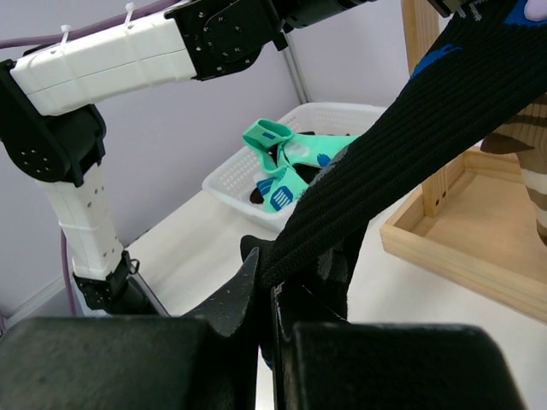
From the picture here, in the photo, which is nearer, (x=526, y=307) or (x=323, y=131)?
(x=526, y=307)

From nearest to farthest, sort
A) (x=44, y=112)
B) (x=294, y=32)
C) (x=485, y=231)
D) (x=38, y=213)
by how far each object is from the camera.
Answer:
1. (x=44, y=112)
2. (x=485, y=231)
3. (x=38, y=213)
4. (x=294, y=32)

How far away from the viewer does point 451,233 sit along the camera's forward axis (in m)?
0.507

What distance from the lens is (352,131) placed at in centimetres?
74.3

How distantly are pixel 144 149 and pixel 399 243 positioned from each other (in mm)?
665

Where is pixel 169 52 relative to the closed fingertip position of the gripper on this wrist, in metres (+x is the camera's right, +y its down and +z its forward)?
(-0.083, -0.150, 0.129)

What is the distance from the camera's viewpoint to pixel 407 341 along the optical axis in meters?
0.033

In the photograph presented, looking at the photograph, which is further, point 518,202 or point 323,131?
point 323,131

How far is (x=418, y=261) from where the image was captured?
0.482m

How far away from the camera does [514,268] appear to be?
432 millimetres

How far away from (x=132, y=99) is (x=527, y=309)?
2.790 feet

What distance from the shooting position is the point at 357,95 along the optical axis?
37.06 inches

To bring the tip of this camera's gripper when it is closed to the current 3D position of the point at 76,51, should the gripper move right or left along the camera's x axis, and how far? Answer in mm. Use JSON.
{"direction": "left", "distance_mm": 170}

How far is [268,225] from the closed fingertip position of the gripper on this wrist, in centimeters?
47.0

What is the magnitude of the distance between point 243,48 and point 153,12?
0.086 m

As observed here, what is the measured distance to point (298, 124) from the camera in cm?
81.7

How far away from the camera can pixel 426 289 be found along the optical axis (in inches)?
18.06

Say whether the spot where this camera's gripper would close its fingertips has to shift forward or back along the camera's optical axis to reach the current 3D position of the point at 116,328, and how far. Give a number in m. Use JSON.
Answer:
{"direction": "back", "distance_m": 0.115}

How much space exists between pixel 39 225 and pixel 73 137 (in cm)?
51.5

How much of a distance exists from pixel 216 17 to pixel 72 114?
8.59 inches

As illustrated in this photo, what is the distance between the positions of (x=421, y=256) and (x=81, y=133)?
0.464 metres

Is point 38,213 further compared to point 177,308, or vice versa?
point 38,213

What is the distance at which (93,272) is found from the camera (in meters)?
0.515

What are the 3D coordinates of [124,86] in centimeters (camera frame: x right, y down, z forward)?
(-13.8, -11.3, 30.9)

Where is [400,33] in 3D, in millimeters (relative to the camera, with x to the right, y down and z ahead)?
(281, -386, 735)

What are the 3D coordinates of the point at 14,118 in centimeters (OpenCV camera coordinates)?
(-25.6, -8.9, 32.8)

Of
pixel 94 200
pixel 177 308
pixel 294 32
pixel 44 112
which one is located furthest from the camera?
pixel 294 32
